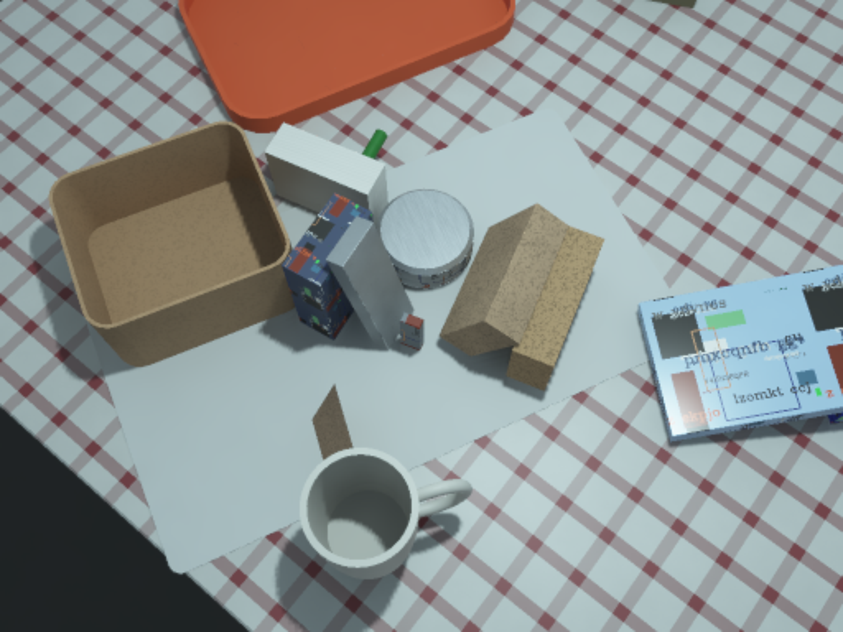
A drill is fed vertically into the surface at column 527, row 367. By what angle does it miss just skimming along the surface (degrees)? 0°
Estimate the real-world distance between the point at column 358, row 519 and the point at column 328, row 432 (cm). 7.3 cm
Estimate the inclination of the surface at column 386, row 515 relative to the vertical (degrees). 90°
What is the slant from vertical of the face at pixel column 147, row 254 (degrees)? 90°
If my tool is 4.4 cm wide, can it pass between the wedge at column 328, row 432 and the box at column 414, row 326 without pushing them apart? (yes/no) yes
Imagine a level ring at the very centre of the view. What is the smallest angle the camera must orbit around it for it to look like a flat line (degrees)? 67°
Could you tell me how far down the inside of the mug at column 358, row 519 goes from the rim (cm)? 9.8 cm
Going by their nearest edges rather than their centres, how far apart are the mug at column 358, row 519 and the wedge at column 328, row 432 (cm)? 1.1 cm
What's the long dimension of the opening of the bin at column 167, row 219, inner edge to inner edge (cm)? 16.2 cm
